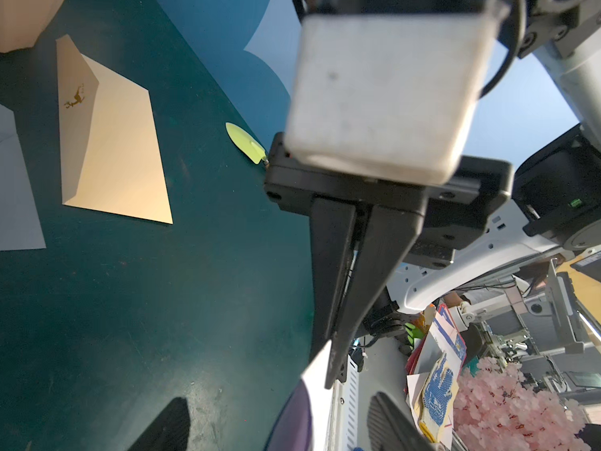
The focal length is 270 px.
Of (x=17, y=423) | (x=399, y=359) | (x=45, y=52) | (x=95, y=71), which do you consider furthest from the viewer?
(x=399, y=359)

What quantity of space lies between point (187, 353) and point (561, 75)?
370mm

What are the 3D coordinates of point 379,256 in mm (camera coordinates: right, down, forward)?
(35, 14, 124)

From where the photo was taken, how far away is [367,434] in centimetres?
44.4

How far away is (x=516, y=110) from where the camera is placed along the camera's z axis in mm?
569

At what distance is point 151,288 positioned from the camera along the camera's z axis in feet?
0.852

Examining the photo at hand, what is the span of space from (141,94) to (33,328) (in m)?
0.314

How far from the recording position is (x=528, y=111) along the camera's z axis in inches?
22.36

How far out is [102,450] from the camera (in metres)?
0.176

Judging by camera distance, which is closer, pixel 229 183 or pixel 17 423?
pixel 17 423

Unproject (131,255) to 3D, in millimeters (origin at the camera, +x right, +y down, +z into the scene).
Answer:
(-172, 29, 259)

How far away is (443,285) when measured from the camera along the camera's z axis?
393mm

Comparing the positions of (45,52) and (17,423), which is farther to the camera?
(45,52)

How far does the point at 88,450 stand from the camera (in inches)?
6.69

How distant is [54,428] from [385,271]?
9.30 inches

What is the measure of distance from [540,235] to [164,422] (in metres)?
0.392

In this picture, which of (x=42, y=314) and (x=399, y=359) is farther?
(x=399, y=359)

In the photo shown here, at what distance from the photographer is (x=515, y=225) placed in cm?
33.0

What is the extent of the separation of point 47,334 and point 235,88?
571 mm

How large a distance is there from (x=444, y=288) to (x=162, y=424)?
0.409 meters

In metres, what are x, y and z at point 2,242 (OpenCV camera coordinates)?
(-0.224, 0.011, 0.183)

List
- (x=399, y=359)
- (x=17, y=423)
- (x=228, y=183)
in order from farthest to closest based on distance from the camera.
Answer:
(x=399, y=359)
(x=228, y=183)
(x=17, y=423)

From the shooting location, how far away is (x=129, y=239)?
264mm
